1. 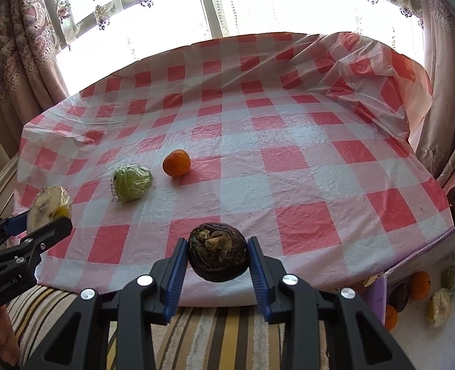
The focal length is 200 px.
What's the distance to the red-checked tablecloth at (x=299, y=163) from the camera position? 24.4 cm
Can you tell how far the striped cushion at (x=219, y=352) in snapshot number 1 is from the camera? 10.3 cm
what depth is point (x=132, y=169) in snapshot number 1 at 24.5 cm
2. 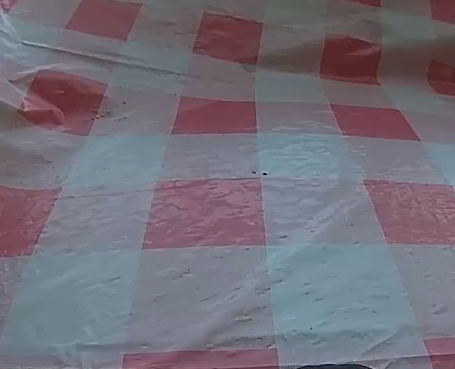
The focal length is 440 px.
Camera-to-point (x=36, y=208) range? 22.6 cm
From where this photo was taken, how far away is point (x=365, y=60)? 38.9 cm
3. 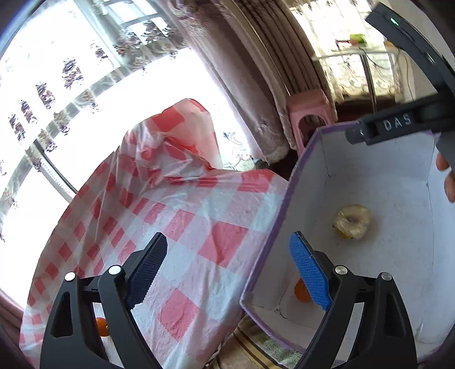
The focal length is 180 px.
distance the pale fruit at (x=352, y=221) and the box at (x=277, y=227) 13.1 cm
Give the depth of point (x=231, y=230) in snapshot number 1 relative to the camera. 11.6 cm
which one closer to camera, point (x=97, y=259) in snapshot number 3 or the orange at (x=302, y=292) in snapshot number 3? The orange at (x=302, y=292) in snapshot number 3
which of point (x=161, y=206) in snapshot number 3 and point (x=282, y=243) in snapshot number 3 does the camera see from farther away Point (x=161, y=206) in snapshot number 3
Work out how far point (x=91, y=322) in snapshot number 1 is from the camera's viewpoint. 4.3 cm
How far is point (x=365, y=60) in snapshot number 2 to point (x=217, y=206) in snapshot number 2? 25.0 cm
